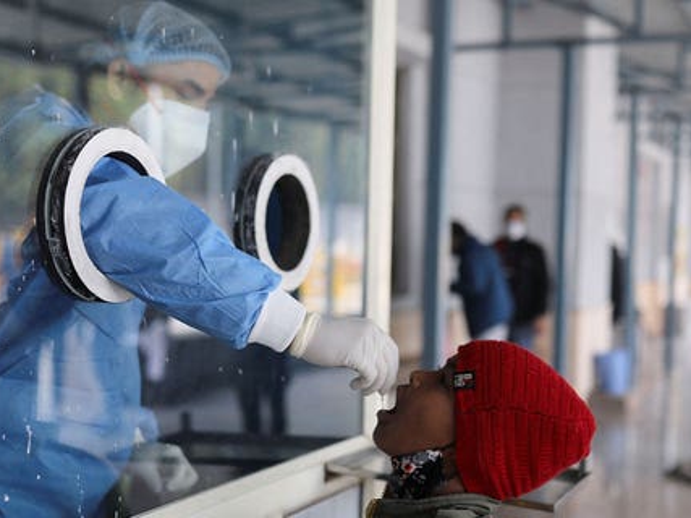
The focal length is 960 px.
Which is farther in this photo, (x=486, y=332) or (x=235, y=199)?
(x=486, y=332)

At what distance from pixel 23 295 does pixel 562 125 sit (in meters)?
6.04

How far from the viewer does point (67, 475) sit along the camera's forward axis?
5.37 feet

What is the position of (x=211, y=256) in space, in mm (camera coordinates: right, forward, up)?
(-189, 1365, 3)

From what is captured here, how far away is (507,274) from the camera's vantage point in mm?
7170

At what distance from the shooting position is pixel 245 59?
2.03 meters

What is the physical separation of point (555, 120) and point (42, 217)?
7.41 metres

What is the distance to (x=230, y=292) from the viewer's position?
1.37 m

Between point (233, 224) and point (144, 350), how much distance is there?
36cm

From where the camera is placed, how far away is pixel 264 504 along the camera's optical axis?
2012 millimetres

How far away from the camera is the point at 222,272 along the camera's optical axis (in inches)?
53.9

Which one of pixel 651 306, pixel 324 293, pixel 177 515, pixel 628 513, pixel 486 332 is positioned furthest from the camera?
pixel 651 306

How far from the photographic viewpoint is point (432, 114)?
166 inches

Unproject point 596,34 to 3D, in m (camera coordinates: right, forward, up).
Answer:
(2.23, 8.43, 2.00)

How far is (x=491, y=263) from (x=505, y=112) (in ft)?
8.88

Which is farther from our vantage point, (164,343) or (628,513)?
(628,513)

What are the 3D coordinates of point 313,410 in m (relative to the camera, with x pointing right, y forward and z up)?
(-0.08, 2.30, -0.36)

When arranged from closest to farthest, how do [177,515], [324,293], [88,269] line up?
[88,269] < [177,515] < [324,293]

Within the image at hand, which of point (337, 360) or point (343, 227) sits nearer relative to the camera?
point (337, 360)

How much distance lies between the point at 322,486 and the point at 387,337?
28.6 inches

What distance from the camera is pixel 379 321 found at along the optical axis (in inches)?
98.8

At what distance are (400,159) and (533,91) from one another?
151 centimetres

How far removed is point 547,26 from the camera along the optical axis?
8.46 metres
